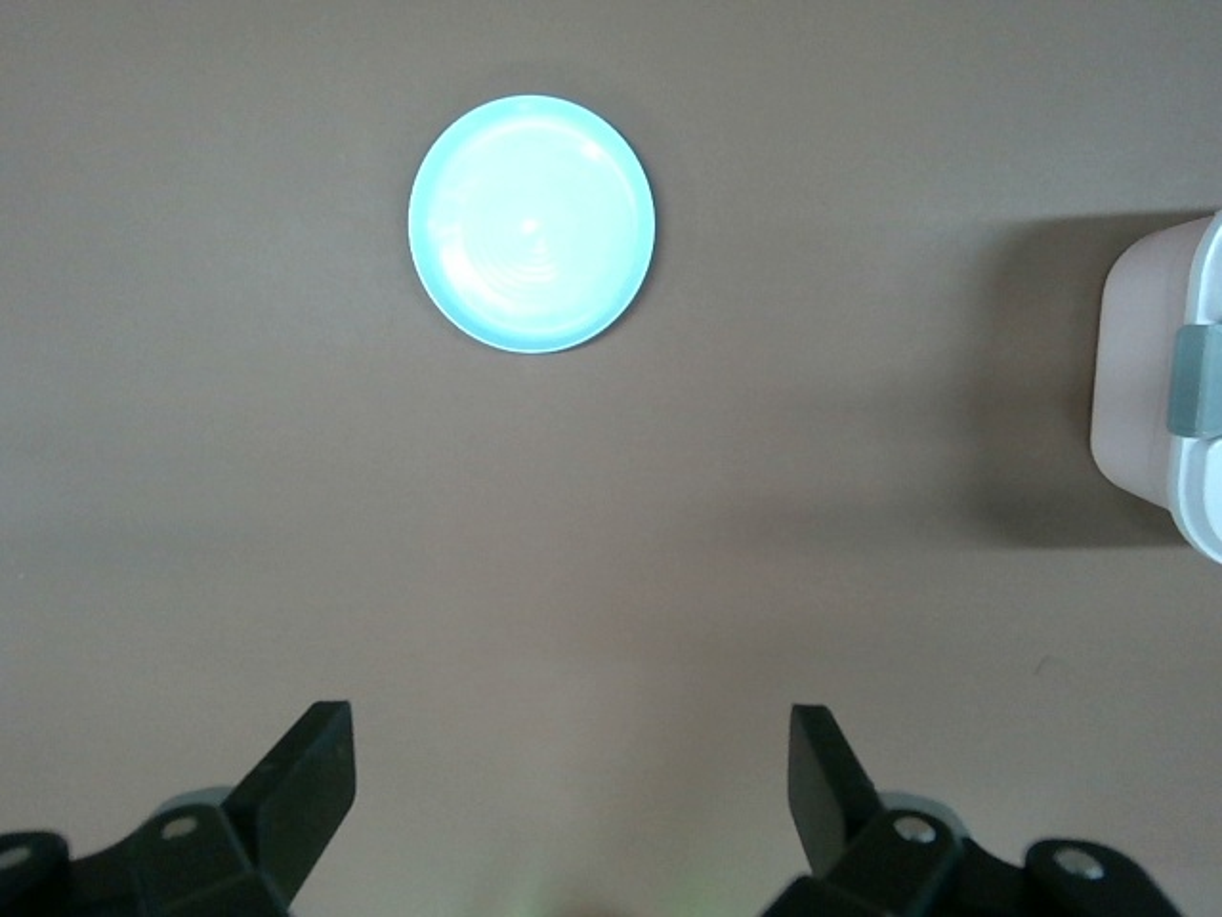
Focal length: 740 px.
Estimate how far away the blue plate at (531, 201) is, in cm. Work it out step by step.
Actual size ≈ 18.6 cm
Edges: (531, 96), (531, 352)
Size in pixels = 352 - 96 = 256 px
Depth = focal length * actual size / size in pixels = 740 * 18.6 / 256 = 53.8 cm
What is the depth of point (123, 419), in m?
0.610
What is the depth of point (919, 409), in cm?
58.1
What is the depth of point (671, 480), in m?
0.600
